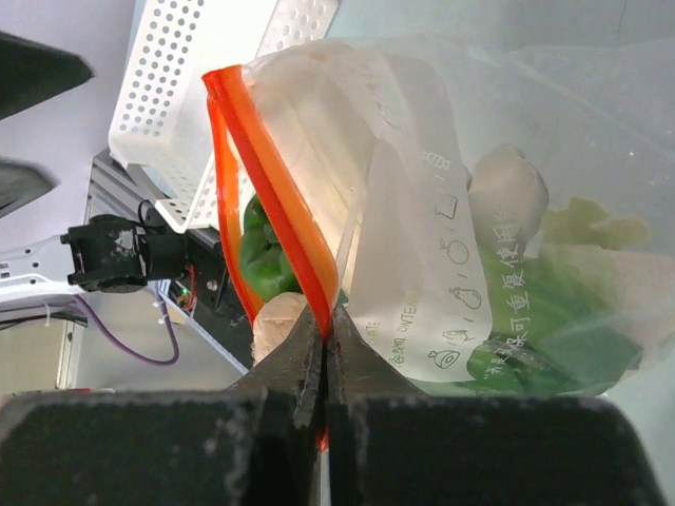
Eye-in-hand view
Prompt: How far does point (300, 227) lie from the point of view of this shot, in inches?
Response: Approx. 4.7 in.

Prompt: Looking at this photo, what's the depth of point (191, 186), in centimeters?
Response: Approx. 57.5 cm.

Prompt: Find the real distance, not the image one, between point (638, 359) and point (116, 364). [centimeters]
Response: Approx. 75.9 cm.

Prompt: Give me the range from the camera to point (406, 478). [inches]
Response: Approx. 1.2 in.

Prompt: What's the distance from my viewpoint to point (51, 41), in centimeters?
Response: Approx. 65.6 cm.

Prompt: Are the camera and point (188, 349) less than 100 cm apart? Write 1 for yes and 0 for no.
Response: 1

